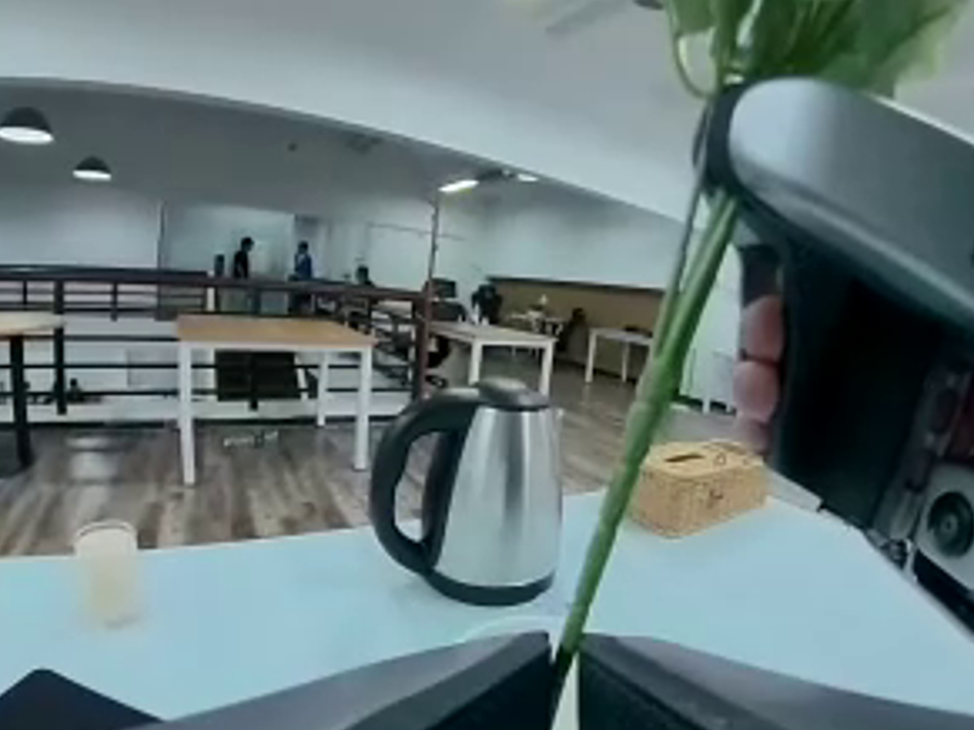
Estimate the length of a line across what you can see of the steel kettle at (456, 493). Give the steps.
Real size ≈ 19.1 cm
Edges: (369, 493), (560, 493)
Size in the image = 560 - 369 = 191 px
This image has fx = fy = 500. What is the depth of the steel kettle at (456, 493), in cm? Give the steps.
Depth = focal length * real size / size in the image = 500 * 19.1 / 191 = 50.0 cm
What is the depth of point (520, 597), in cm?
49.3
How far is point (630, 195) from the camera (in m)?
4.588
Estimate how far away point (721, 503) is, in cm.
74.8
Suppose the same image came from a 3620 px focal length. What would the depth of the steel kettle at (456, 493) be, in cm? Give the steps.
Depth = focal length * real size / size in the image = 3620 * 19.1 / 191 = 362.0 cm
